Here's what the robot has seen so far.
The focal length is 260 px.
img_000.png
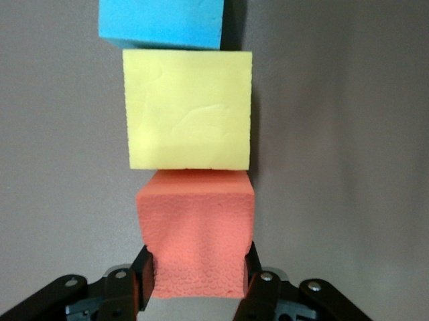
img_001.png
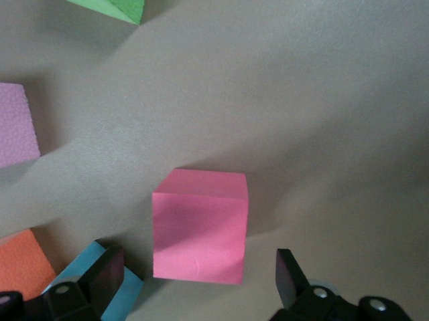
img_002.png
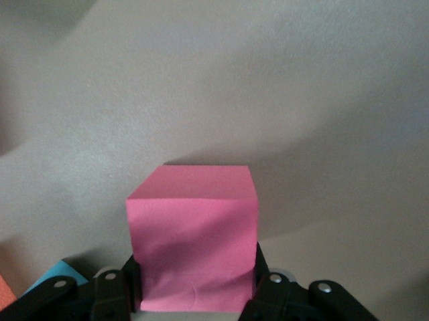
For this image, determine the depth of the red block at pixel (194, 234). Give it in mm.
Approx. 119 millimetres.
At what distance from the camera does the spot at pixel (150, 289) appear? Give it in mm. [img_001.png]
Approx. 246 millimetres.
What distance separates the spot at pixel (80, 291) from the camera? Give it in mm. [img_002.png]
Approx. 110 millimetres.
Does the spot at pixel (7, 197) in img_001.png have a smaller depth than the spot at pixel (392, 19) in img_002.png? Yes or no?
No.
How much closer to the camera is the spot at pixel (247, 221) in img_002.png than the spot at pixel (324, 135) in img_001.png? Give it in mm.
85 millimetres.
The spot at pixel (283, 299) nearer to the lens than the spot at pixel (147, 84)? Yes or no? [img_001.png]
Yes.
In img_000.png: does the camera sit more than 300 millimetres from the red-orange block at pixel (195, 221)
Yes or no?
No.
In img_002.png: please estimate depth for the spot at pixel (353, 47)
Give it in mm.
Approx. 154 millimetres.
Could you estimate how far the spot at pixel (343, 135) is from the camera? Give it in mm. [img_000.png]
Approx. 201 millimetres.
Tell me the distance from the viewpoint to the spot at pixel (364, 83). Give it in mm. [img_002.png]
Approx. 158 millimetres.
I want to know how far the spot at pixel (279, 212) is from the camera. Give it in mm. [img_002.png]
Approx. 181 millimetres.
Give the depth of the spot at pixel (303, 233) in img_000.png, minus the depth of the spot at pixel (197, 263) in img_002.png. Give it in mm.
95 millimetres.
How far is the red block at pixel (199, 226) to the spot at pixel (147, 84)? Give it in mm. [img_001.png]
Approx. 117 millimetres.
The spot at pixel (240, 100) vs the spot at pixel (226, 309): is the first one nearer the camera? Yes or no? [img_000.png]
Yes.
